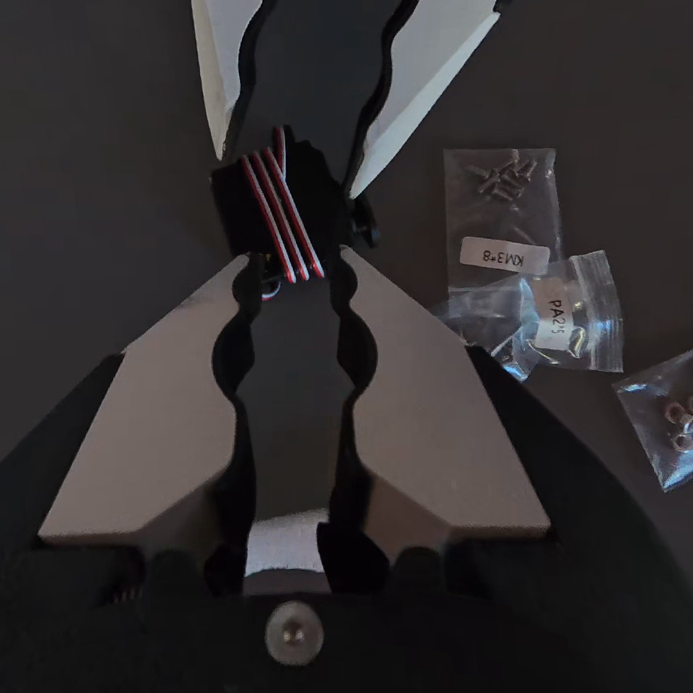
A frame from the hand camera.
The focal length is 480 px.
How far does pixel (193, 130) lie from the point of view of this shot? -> Roughly 172 millimetres
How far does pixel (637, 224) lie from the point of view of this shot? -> Roughly 182 millimetres
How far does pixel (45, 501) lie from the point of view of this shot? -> Roughly 66 millimetres
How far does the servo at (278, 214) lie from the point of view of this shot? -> Roughly 151 millimetres
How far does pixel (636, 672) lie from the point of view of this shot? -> Roughly 58 millimetres
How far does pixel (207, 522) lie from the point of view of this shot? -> Roughly 71 millimetres
